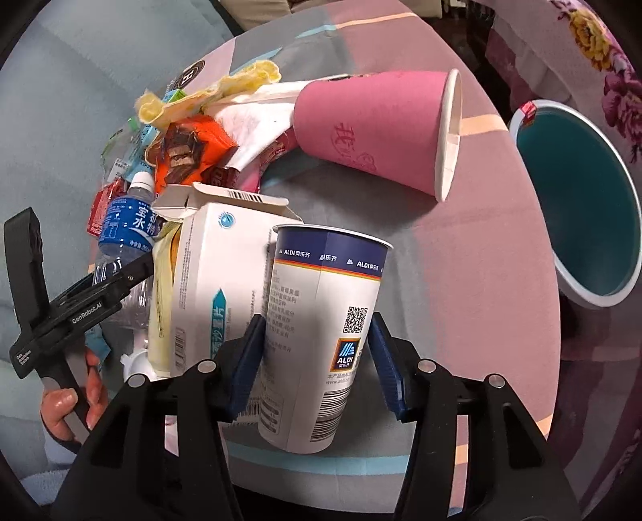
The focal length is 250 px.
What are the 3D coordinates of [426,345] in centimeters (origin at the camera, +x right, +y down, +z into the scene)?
(5.9, 4.7, 11.9)

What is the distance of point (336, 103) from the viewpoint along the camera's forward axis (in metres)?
0.105

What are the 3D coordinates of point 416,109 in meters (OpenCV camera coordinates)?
(0.040, -0.061, 0.081)

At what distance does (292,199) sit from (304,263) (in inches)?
3.38

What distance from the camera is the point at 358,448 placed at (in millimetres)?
117

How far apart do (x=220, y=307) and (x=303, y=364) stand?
5.1 centimetres

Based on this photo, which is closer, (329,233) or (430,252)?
(329,233)

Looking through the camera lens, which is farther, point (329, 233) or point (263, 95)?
point (263, 95)

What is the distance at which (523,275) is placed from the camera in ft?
0.346

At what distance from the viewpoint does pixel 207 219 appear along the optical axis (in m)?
0.115

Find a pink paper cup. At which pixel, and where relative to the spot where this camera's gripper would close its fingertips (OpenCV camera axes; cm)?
[381,128], offset (2.7, -9.4, -3.4)

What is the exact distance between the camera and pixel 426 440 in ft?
0.143

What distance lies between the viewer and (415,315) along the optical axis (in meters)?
0.124

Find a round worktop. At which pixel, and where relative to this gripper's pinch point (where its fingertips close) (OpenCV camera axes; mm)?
(474,249), offset (87, -42, -10)

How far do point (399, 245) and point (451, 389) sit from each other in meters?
0.089

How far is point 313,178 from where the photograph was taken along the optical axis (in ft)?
0.534

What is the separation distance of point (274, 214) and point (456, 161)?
0.389 feet

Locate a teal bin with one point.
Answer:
[582, 200]

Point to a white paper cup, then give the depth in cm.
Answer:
[321,333], 8.8 cm

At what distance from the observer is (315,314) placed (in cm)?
8.8

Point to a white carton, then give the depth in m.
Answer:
(213,289), 0.112 m

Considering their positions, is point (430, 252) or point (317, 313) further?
point (430, 252)
